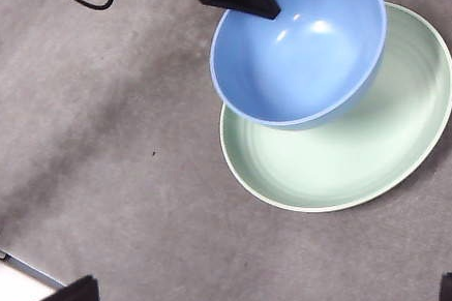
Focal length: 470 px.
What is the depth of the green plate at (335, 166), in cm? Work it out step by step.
True size ~ 18.6 cm
Edge pixels: (245, 186), (450, 57)
Size in pixels = sqrt((450 - 245)**2 + (186 - 57)**2) = 242 px
Depth = focal length * true size / size in pixels = 470 * 18.6 / 242 = 36.1 cm
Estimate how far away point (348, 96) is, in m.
0.322
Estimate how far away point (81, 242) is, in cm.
46.8
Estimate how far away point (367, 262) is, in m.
0.343
